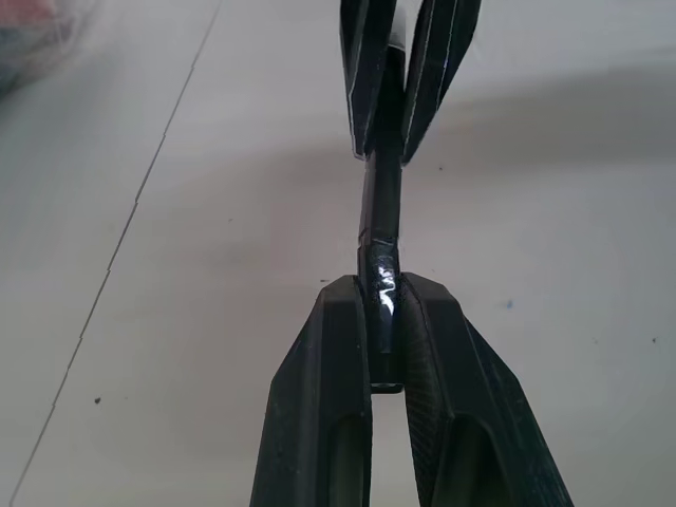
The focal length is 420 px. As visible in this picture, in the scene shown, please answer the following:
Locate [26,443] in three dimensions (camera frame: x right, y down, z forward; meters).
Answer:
(-0.135, 0.082, 0.178)

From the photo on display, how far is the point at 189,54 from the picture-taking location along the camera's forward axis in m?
0.351

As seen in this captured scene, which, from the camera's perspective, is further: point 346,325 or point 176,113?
point 176,113

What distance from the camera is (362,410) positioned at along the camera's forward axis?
60mm

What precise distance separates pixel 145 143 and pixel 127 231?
8.0 cm

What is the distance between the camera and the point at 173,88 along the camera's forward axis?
0.322 m

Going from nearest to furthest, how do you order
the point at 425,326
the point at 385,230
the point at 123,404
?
the point at 425,326 → the point at 385,230 → the point at 123,404

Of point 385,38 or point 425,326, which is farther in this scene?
point 385,38

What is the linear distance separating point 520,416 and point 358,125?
76 mm

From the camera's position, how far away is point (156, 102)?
31.4 cm

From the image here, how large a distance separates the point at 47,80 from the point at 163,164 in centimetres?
19.2

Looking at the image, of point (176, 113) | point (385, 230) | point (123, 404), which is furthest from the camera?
point (176, 113)

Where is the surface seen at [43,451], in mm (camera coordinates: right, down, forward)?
(-125, 84, 175)

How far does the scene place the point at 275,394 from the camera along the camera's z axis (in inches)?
2.62

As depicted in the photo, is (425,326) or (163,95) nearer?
(425,326)

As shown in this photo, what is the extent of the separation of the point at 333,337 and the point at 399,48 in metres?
0.079

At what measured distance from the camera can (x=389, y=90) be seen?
108 mm

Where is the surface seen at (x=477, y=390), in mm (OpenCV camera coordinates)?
(21, 20, 62)

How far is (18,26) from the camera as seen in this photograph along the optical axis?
12.03 inches

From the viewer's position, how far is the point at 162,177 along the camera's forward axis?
0.262 metres

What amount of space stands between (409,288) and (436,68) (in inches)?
2.17

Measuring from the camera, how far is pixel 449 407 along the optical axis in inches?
2.35

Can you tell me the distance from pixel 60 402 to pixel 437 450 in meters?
0.192
